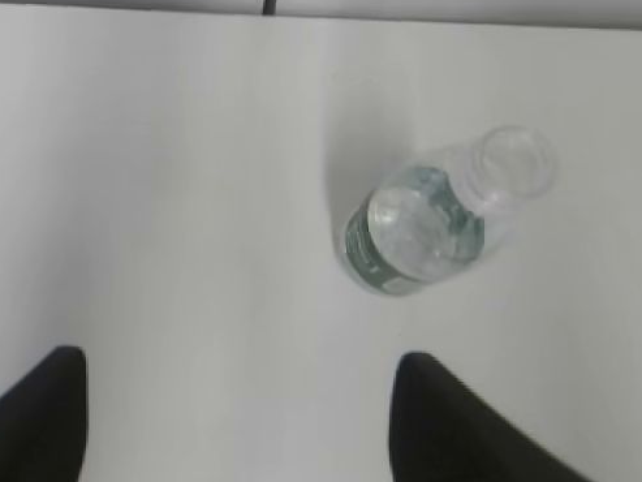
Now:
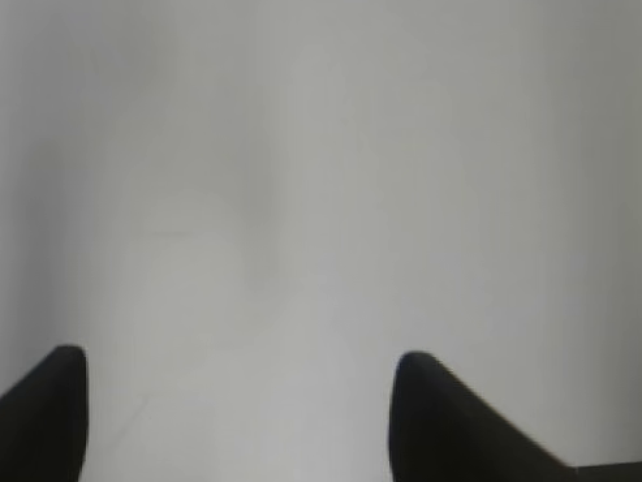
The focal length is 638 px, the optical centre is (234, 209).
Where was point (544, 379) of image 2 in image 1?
out of view
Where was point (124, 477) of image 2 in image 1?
out of view
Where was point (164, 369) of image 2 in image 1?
out of view
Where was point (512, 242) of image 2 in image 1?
out of view
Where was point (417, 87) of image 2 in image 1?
out of view
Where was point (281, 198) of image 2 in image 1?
out of view
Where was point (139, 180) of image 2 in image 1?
out of view
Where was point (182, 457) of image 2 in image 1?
out of view
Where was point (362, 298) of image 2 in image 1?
out of view
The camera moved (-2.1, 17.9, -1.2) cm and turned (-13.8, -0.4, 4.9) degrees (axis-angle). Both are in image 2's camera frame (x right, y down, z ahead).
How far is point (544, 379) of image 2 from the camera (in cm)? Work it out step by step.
In image 1: out of view, so can't triangulate
Estimated depth ≈ 37.3 cm
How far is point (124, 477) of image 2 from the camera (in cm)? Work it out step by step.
In image 1: out of view, so can't triangulate
Estimated depth ≈ 36.4 cm
